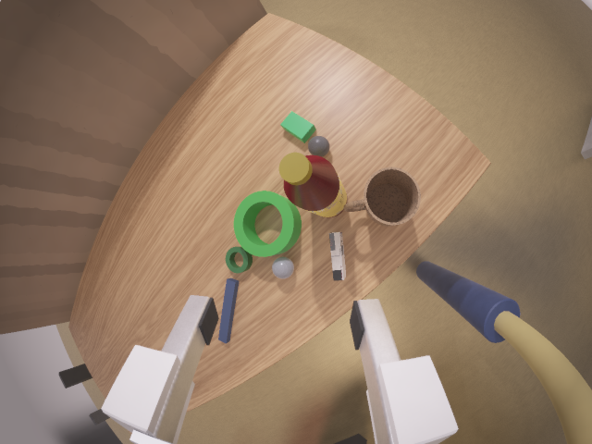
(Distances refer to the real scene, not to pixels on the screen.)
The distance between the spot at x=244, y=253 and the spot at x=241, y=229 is 55 mm.
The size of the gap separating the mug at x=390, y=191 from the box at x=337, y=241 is 34 mm.
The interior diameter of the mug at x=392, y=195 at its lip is 73 mm.
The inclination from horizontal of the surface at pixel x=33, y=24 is 90 degrees.
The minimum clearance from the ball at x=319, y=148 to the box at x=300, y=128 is 15 mm.
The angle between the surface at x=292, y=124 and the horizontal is 1 degree.
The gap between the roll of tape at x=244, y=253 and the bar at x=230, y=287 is 20 mm.
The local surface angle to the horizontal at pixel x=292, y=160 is 0 degrees.
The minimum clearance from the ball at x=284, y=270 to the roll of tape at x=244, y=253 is 52 mm.
